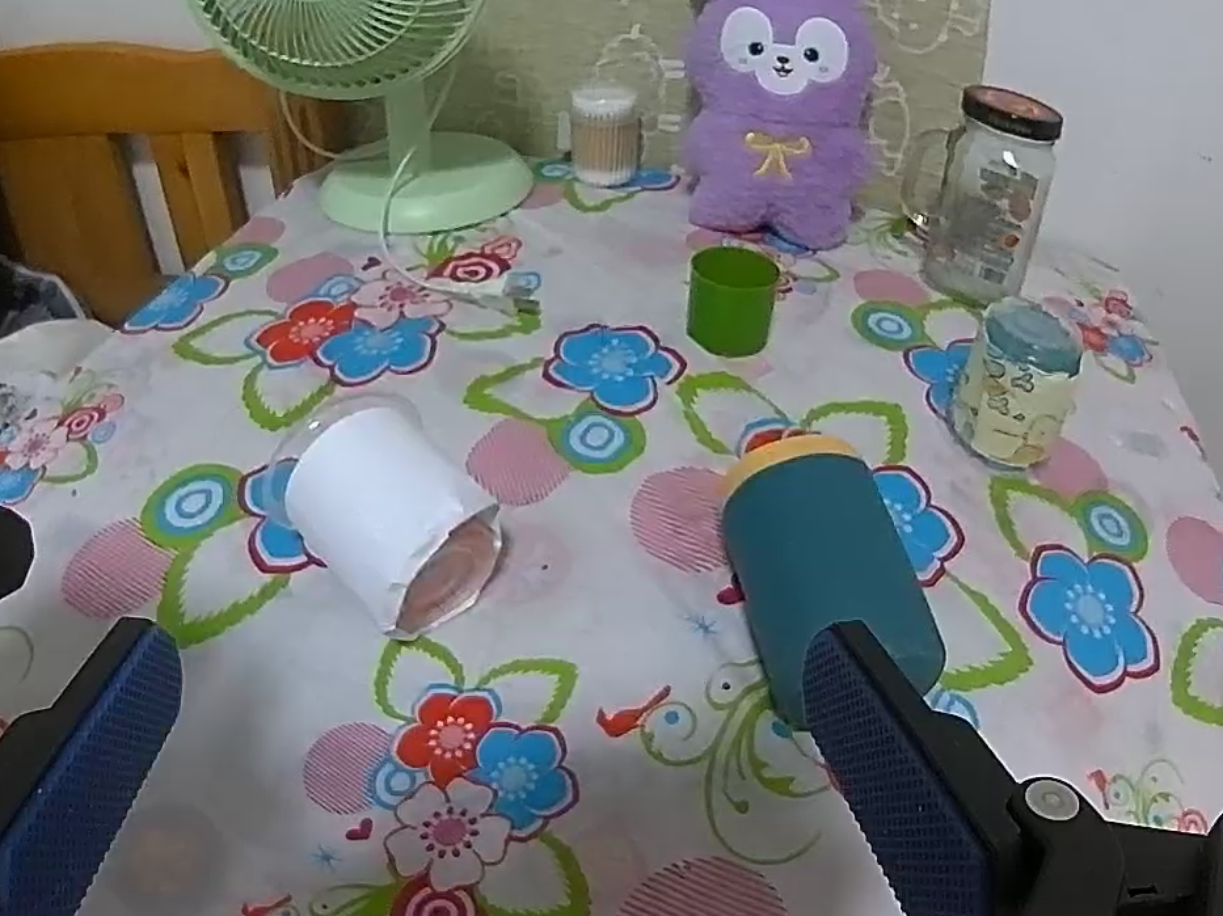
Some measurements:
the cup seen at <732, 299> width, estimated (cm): 4.9
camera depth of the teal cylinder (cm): 27.7
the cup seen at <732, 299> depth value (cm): 43.0
